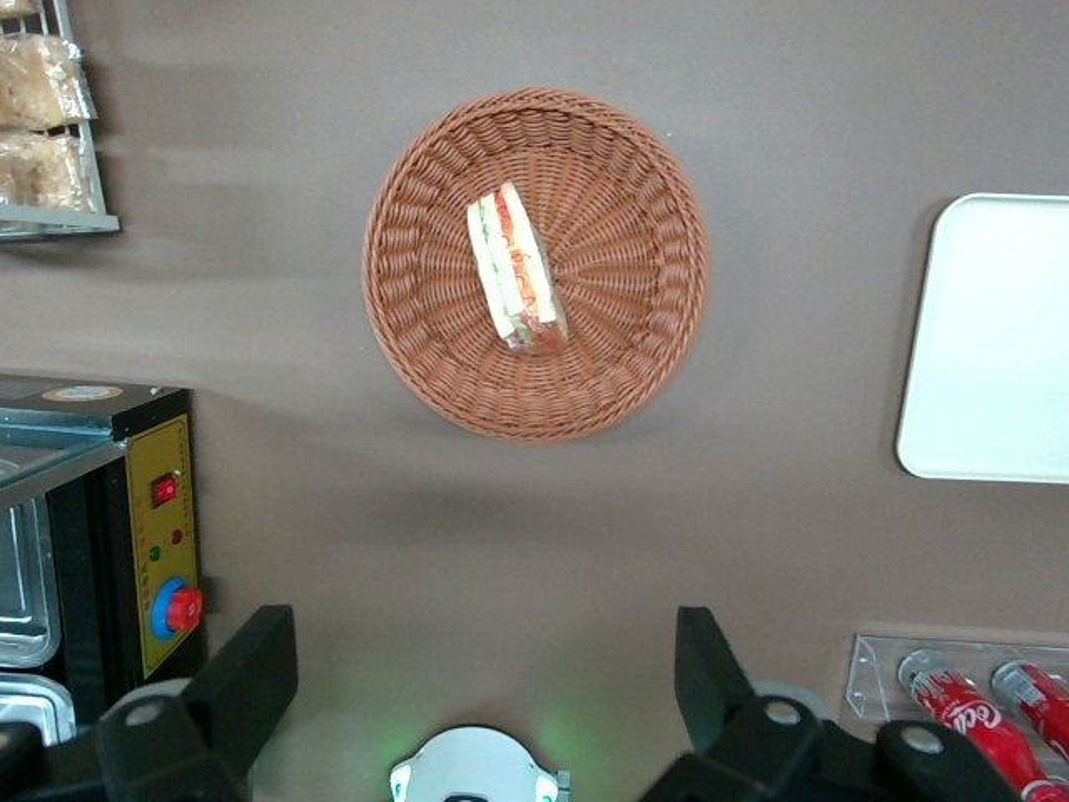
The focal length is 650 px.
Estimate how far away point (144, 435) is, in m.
0.564
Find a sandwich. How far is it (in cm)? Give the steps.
Location: (513, 273)
Endpoints: (490, 192), (537, 349)
Apparent size = sqrt((537 - 490)**2 + (349 - 192)**2) = 164 px
True size ~ 13.5 cm
Distance = focal length * true size / apparent size = 650 * 13.5 / 164 = 53.5 cm
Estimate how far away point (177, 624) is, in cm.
62.2
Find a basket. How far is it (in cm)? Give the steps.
Location: (643, 358)
Endpoints: (534, 87), (534, 440)
Apparent size = 440 - 87 = 353 px
True size ~ 29.3 cm
Distance = focal length * true size / apparent size = 650 * 29.3 / 353 = 54.0 cm
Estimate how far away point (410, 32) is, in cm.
55.8
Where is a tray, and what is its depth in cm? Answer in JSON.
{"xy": [994, 343], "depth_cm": 60.5}
